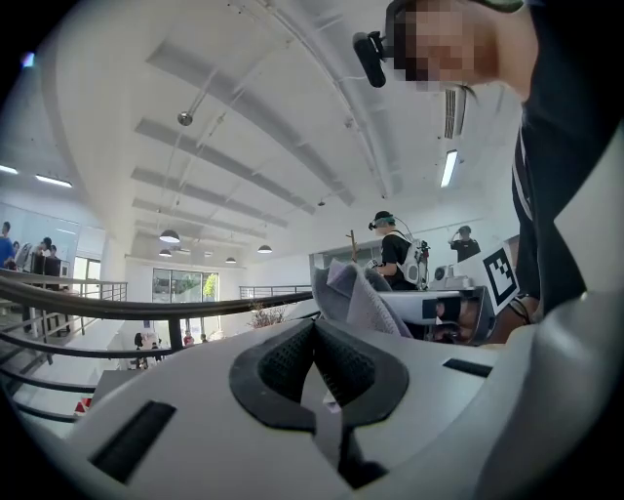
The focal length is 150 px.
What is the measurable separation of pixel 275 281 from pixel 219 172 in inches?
191.19

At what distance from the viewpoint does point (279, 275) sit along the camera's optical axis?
640.9 centimetres

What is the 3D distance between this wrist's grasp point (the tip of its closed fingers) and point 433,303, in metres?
0.114

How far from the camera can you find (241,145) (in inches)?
100.81

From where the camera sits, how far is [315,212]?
5738mm

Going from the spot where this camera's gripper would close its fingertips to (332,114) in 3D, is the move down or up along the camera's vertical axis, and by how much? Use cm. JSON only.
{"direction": "up", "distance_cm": 228.2}

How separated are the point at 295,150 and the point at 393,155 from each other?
215.1cm

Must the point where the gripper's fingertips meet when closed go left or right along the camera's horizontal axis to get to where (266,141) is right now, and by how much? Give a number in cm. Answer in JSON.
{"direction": "left", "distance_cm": 84.7}

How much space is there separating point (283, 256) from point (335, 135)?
5023 mm

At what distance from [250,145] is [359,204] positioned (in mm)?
3726

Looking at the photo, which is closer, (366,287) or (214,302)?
(366,287)

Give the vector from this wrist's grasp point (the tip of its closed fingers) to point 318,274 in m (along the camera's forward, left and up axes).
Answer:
(0.094, -0.001, 0.014)

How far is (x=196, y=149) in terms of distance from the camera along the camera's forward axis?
91.66 inches

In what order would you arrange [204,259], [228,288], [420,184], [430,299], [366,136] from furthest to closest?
[228,288], [204,259], [420,184], [366,136], [430,299]

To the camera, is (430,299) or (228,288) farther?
(228,288)

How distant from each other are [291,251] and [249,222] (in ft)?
7.072

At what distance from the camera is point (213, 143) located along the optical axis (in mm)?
2349

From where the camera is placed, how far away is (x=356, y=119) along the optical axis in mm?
1843

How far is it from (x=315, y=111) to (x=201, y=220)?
5.389 meters

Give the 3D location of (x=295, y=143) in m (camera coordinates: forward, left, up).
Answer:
(2.595, 0.324, 2.078)

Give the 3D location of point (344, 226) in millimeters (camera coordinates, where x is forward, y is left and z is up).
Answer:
(5087, -1140, 733)

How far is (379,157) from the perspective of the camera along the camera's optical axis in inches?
105.43

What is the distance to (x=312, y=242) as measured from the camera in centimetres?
573.6

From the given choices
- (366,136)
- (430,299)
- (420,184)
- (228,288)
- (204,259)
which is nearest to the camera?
(430,299)

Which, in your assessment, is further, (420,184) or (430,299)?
(420,184)

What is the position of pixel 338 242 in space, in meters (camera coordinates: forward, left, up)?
(5.172, -0.944, 0.151)

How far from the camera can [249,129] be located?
1997mm
